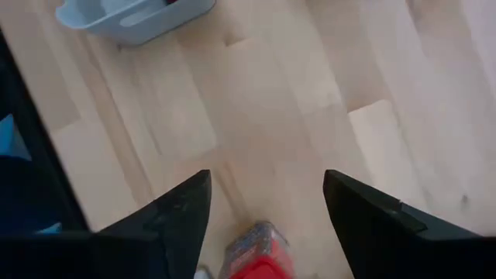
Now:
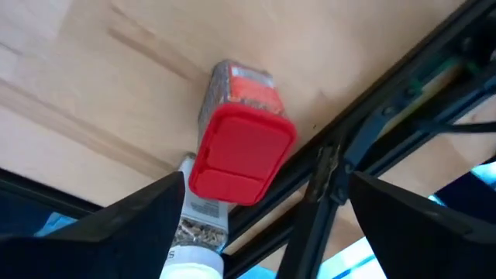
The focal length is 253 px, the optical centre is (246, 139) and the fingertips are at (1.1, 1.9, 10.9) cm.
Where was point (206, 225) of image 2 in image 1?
out of view
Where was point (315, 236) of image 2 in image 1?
out of view
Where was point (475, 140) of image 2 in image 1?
out of view
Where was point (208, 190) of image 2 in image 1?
out of view
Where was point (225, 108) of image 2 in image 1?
[266, 259]
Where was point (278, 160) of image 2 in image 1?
out of view
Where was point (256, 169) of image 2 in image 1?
out of view
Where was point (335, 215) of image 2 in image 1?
out of view
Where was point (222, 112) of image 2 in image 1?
[263, 261]
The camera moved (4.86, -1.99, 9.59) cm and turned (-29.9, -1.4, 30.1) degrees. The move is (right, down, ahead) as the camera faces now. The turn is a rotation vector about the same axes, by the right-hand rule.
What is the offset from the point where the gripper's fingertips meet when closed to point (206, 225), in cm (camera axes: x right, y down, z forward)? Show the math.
In image 1: out of view, so can't triangulate
Depth by eye ≈ 17.8 cm
Right of the camera = (x - centre x) · depth / focal length = (206 - 246) · 17.8 / 253 = -2.8 cm
Down from the camera = (y - centre y) · depth / focal length = (225 - 139) · 17.8 / 253 = 6.1 cm
From the fingertips = (right, down, depth) - fingertips = (-2.8, 6.1, 17.8) - (1.1, 1.9, 10.9) = (-3.9, 4.2, 6.9) cm
Would closing now pinch that exact spot? no
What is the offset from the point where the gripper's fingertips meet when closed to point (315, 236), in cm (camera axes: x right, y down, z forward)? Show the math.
In image 1: out of view, so can't triangulate
Depth by eye ≈ 18.8 cm
Right of the camera = (x - centre x) · depth / focal length = (315 - 246) · 18.8 / 253 = 5.1 cm
Down from the camera = (y - centre y) · depth / focal length = (236 - 139) · 18.8 / 253 = 7.2 cm
From the fingertips = (right, down, depth) - fingertips = (5.1, 7.2, 18.8) - (1.1, 1.9, 10.9) = (4.0, 5.3, 7.9) cm
Would closing now pinch that exact spot? no
